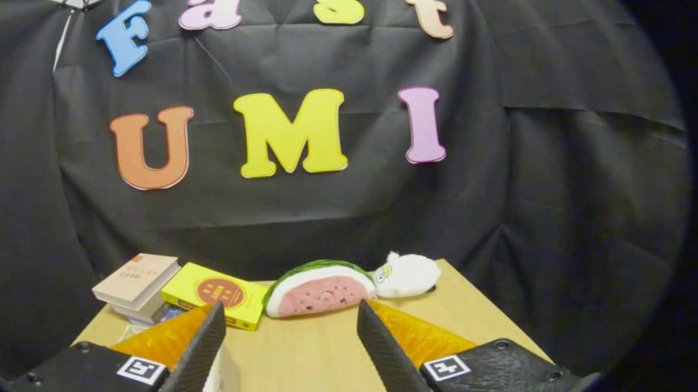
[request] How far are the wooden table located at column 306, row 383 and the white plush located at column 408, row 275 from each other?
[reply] ~16.1 inches
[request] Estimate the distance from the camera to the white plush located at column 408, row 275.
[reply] ~27.0 inches
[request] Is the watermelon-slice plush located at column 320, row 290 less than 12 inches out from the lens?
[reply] no
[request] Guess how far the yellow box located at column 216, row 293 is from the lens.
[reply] ~23.5 inches
